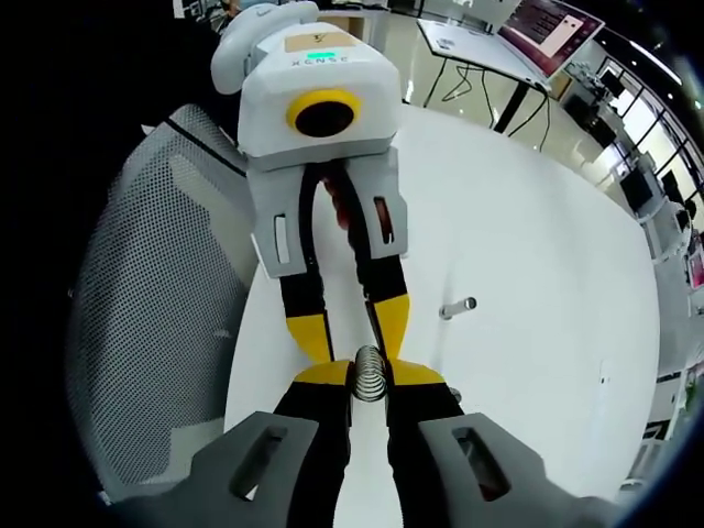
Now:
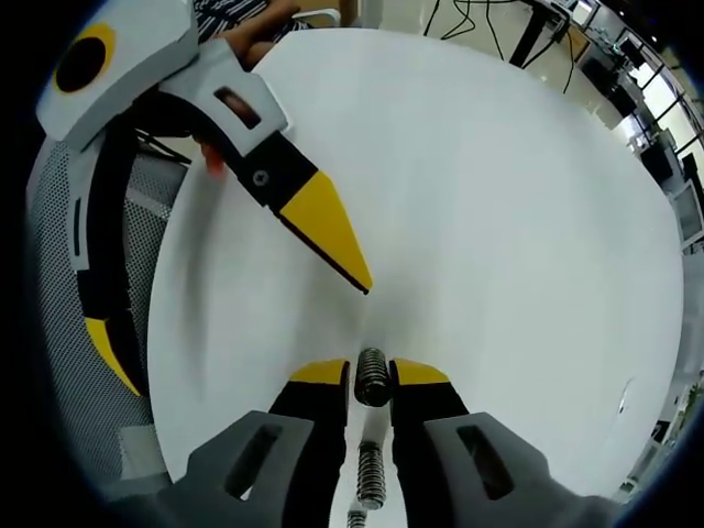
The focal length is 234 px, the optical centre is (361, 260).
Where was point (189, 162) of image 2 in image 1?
hidden
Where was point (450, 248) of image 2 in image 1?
[469, 262]
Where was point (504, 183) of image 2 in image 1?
[496, 225]
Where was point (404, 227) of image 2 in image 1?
[444, 251]
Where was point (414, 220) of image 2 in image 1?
[449, 247]
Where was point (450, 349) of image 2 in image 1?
[474, 318]
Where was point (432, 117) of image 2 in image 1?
[453, 184]
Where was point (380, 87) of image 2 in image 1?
[420, 160]
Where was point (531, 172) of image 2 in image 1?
[512, 217]
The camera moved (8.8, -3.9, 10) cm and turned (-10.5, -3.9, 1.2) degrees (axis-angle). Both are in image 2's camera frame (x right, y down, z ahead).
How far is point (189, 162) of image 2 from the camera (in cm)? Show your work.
Match in image 1: hidden, so can't triangulate
Depth ≈ 17.4 cm
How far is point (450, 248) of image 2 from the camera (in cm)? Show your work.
Match in image 1: (469, 262)
Lens distortion: too large to triangulate
Depth ≈ 15.1 cm
